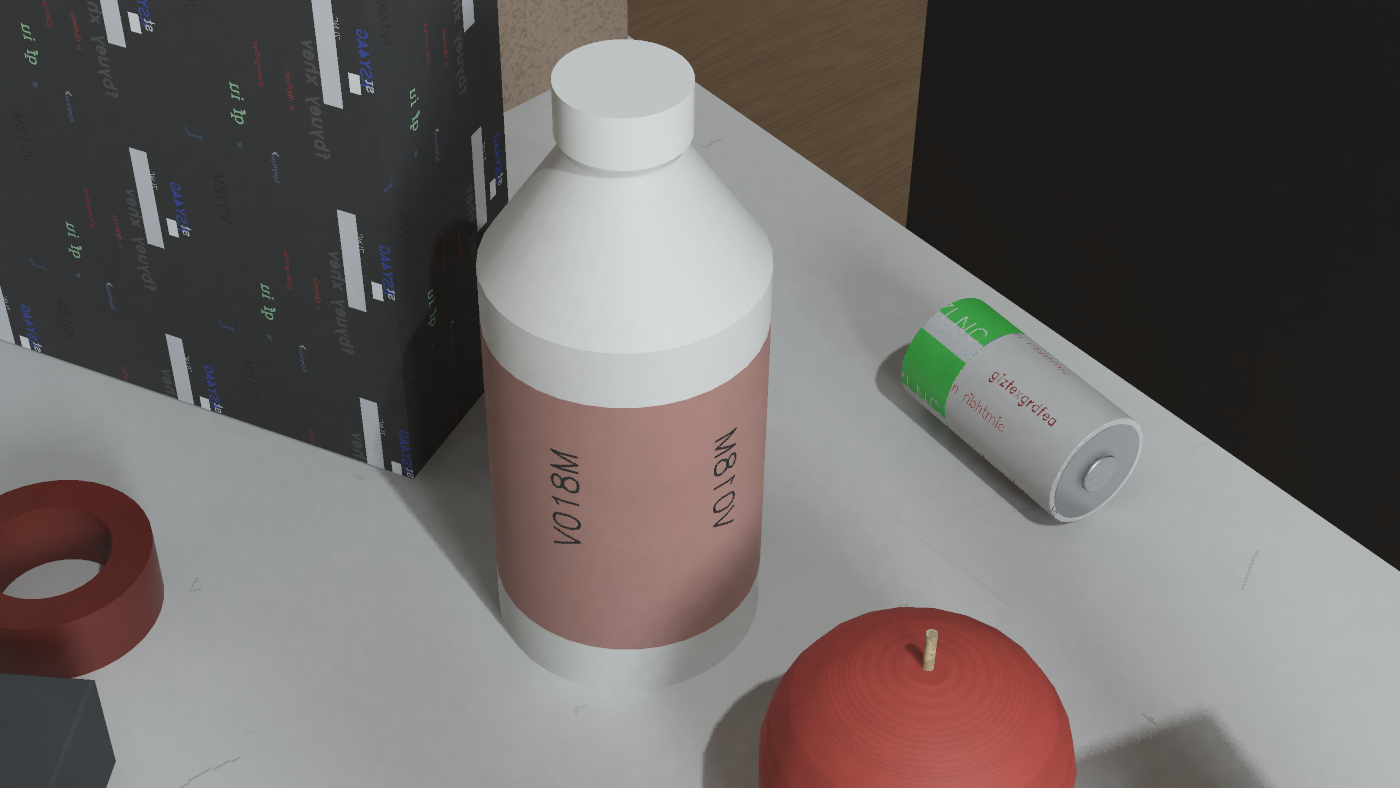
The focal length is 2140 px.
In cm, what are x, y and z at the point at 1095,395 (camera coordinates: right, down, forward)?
(10.4, 0.0, 56.0)

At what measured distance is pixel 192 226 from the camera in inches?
21.71

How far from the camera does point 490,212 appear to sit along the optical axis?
0.573 m

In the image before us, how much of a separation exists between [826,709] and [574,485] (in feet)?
0.259

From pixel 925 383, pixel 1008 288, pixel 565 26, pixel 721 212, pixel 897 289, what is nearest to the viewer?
pixel 721 212

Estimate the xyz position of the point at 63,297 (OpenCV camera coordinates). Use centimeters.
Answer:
(-17.7, -2.7, 59.3)

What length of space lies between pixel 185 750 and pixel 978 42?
1.835 feet

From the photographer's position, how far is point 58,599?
1.696 feet

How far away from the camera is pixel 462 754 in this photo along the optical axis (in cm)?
50.7

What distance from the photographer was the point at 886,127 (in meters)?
2.300

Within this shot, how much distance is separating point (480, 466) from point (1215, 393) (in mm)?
441

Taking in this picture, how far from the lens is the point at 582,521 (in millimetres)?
486

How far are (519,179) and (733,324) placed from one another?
0.781ft

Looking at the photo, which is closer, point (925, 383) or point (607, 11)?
point (925, 383)

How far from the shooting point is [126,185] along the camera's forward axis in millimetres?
553

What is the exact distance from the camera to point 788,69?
238.4 cm

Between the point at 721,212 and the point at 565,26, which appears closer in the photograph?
the point at 721,212
